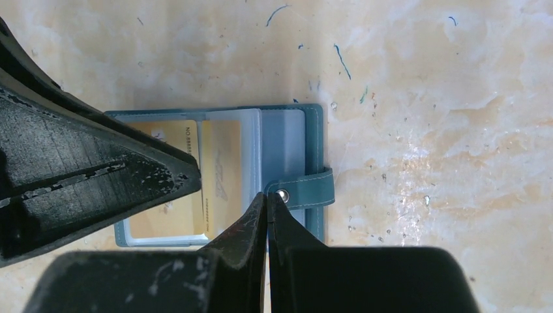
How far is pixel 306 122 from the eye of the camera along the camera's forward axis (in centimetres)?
18.9

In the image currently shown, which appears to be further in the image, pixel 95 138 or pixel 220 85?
pixel 220 85

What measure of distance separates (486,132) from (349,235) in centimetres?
10.6

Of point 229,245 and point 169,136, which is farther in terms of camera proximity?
point 169,136

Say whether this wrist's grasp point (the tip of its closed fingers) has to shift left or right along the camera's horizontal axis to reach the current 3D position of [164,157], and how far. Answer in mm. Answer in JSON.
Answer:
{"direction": "left", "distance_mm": 48}

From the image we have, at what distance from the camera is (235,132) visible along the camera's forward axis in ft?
0.542

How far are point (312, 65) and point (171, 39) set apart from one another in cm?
10.7

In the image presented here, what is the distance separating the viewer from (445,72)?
0.169 metres

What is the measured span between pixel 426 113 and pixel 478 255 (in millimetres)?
96

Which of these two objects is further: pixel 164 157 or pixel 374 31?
pixel 374 31

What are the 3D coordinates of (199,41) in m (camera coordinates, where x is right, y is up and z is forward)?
(-0.056, 0.084, 0.201)

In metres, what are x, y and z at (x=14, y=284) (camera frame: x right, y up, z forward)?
(-0.257, -0.124, 0.275)

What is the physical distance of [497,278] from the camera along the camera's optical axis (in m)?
0.176

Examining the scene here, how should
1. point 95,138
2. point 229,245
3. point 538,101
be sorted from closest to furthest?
1. point 229,245
2. point 95,138
3. point 538,101

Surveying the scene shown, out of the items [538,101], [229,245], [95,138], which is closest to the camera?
[229,245]

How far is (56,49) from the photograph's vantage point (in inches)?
9.05

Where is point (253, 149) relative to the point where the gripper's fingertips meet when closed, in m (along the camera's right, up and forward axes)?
(-0.009, 0.025, 0.010)

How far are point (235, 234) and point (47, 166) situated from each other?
0.281 feet

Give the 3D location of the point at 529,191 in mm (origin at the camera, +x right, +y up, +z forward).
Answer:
(151, -20, 166)

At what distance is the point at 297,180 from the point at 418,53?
10.8 centimetres

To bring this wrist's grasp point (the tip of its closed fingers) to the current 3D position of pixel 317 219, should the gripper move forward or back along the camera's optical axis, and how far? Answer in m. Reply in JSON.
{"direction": "forward", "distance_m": 0.047}

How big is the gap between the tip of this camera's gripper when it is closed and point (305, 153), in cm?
5.3

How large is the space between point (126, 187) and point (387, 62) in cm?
16.3

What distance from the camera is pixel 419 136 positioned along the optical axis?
176mm

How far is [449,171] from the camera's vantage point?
0.175m

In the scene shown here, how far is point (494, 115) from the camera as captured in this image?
16.6 centimetres

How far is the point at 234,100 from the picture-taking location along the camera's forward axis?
0.201 meters
